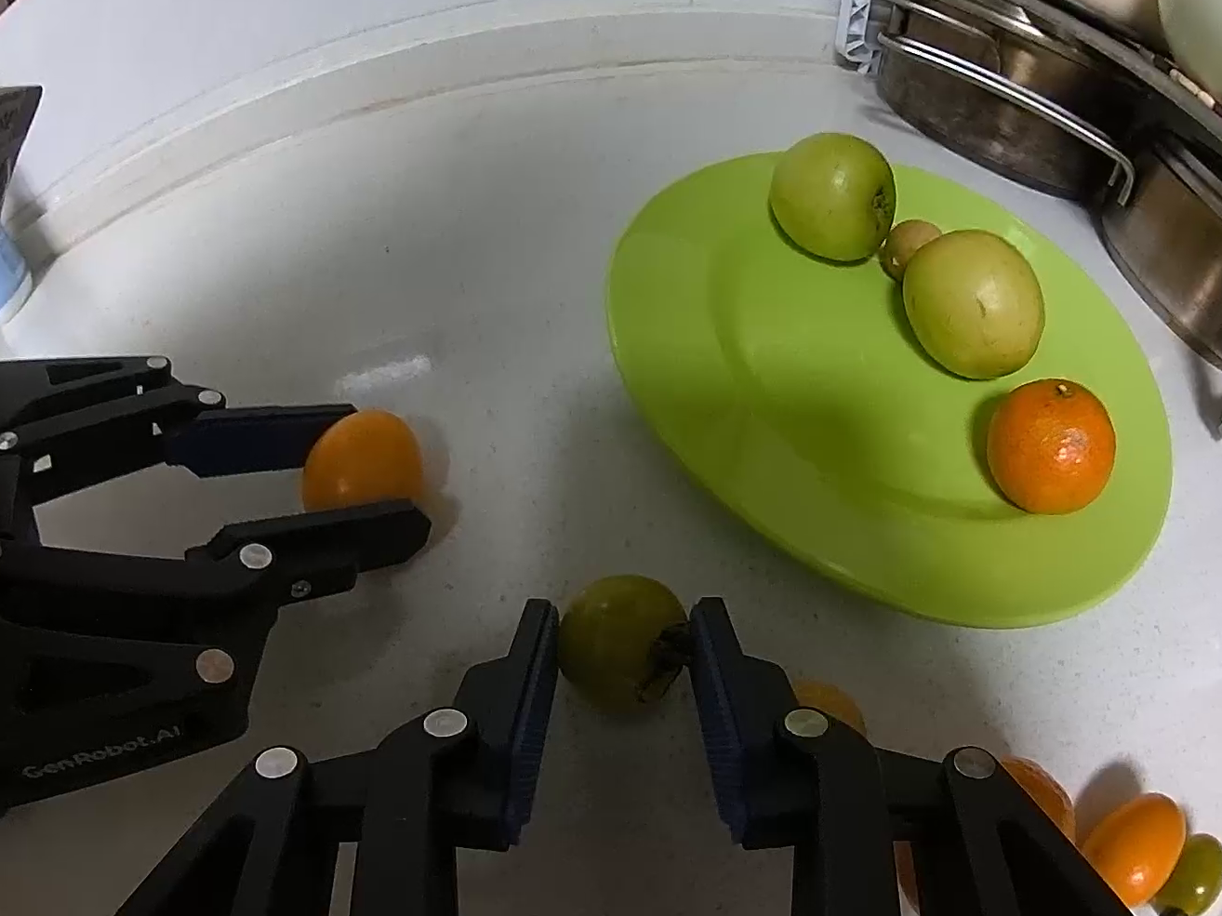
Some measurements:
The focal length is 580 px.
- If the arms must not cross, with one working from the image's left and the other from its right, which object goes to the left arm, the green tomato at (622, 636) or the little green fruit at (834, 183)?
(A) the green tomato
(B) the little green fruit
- A
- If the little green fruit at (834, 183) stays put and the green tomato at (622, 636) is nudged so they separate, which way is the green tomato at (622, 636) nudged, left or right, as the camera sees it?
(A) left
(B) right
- A
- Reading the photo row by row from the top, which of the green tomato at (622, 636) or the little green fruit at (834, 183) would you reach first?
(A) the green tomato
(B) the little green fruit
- B
